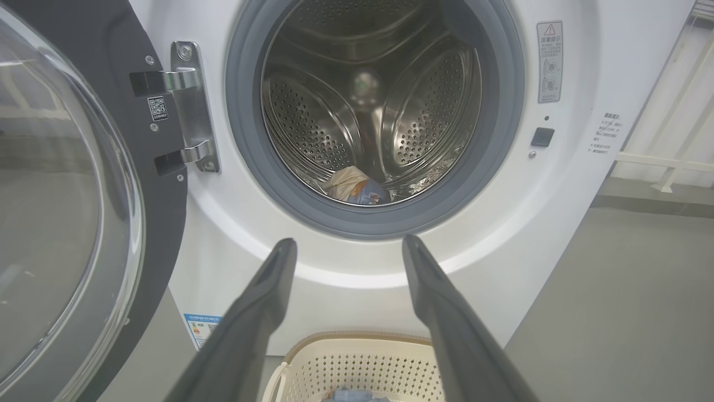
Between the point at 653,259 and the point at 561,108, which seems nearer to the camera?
the point at 561,108

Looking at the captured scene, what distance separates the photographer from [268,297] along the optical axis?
3.09 inches

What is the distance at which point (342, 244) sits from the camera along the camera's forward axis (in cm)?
40.2

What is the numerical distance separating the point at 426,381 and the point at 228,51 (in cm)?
55.3

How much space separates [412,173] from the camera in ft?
2.30

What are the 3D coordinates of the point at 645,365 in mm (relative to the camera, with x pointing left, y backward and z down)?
(-639, -569, 330)

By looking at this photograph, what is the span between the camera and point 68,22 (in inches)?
6.26

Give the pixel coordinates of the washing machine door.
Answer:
(55,195)

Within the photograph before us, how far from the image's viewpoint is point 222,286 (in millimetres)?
412

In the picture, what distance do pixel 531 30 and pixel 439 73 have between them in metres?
0.35

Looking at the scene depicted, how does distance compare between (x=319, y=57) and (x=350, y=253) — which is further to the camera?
(x=319, y=57)

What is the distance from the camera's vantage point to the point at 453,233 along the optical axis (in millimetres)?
393

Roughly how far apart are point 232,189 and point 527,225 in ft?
1.29

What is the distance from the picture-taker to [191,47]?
26.5cm

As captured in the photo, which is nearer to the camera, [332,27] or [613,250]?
[332,27]

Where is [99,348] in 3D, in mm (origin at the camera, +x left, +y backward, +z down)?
(161, -162, 81)

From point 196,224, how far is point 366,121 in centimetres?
43.2

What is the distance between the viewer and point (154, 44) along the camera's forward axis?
0.26 meters
